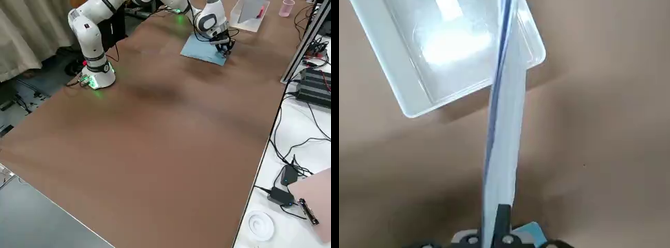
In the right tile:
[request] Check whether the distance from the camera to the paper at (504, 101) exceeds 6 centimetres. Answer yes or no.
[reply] yes
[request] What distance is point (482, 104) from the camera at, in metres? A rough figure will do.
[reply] approximately 0.52 metres
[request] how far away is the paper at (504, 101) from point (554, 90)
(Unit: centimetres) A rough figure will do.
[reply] approximately 37 centimetres
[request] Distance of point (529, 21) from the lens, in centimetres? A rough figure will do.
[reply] approximately 42 centimetres
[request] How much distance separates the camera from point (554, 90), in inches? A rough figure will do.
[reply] approximately 20 inches
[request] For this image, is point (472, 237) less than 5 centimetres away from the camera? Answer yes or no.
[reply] no
